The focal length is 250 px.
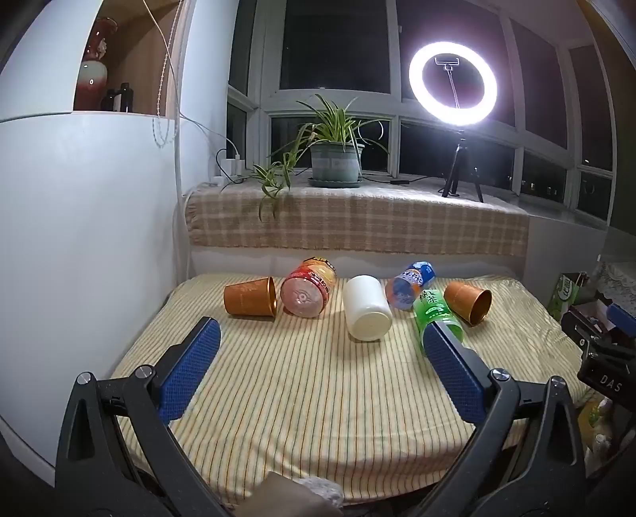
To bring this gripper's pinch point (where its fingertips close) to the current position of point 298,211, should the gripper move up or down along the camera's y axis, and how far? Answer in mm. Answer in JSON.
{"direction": "up", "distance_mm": 122}

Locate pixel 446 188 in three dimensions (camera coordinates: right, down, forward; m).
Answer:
(0.325, -0.162, 0.549)

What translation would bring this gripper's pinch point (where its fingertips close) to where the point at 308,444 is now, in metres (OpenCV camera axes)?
(-0.011, 0.163, 0.065)

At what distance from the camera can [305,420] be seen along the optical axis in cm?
22.6

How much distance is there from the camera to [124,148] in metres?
0.303

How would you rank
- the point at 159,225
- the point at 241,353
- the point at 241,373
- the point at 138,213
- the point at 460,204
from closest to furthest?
the point at 241,373 → the point at 241,353 → the point at 138,213 → the point at 159,225 → the point at 460,204

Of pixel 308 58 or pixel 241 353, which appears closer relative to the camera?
pixel 241 353

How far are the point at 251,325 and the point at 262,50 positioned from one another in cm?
128.7

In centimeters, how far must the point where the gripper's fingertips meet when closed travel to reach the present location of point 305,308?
28.2

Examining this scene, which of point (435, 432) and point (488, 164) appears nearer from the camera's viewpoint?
point (435, 432)

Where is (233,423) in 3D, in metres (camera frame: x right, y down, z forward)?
(-0.096, 0.190, 0.211)

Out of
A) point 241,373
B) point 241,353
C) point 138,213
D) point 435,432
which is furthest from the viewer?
point 138,213

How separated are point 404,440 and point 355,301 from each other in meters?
0.212

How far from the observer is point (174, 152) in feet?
1.540

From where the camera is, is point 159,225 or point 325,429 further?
point 159,225

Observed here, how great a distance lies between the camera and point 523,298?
42.2cm

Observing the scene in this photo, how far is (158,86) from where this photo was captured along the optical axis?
367 mm

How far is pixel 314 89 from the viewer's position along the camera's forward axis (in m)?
1.032

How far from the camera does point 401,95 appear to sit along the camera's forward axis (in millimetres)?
1014

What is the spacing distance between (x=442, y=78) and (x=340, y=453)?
0.800 meters

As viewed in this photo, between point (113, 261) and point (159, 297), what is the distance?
0.547 feet

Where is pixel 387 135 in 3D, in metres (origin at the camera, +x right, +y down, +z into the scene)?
(0.350, -0.598, 1.127)

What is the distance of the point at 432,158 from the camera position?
45.80 inches

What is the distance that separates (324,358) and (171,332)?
26.0cm

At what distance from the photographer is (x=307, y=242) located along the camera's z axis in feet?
1.790

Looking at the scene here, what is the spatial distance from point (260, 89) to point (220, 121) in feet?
1.756

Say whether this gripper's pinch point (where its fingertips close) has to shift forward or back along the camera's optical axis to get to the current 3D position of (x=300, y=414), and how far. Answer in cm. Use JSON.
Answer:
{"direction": "forward", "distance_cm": 10.2}
